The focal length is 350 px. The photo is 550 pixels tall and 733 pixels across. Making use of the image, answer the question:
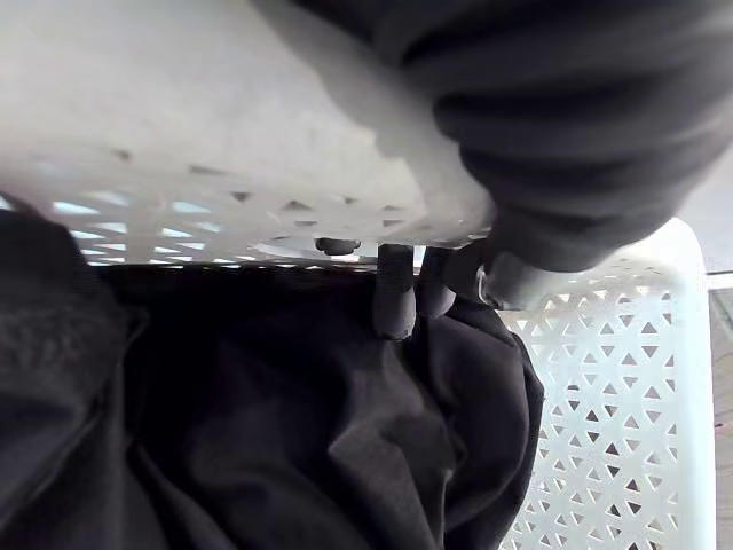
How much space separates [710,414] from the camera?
149 millimetres

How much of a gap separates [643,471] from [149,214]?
220mm

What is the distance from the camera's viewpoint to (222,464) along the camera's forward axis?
9.5 cm

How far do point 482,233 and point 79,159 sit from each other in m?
0.082

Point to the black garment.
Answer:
[229, 437]

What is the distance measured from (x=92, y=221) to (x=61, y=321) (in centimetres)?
2.1

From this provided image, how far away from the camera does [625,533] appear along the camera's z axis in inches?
6.49

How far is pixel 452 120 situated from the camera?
0.167 feet

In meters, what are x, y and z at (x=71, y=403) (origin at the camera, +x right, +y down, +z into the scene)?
(-0.056, 0.022, 0.064)

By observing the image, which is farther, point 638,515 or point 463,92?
point 638,515

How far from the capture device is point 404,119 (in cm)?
5.4

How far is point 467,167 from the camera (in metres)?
0.061

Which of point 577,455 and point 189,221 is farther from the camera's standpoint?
point 577,455

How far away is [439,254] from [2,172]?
10.3 centimetres

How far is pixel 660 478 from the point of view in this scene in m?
0.156

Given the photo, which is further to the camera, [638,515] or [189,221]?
[638,515]

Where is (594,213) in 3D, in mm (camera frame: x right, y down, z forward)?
(33, -11, 52)

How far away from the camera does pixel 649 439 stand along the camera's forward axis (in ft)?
0.530
